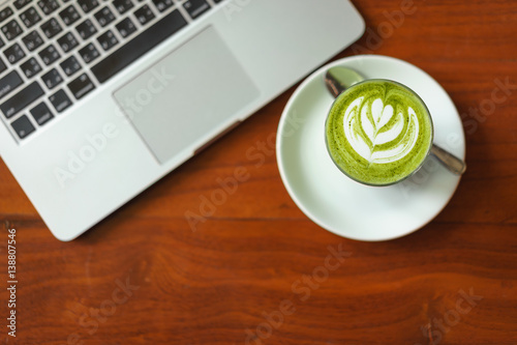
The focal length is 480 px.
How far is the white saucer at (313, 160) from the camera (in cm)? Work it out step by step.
Edges: (275, 147), (466, 147)
Real size ≈ 23.0 cm
Size in pixels = 466 − 275 = 191 px
Depth = focal length × real size / size in pixels = 480 × 23.0 / 191 = 57.8 cm
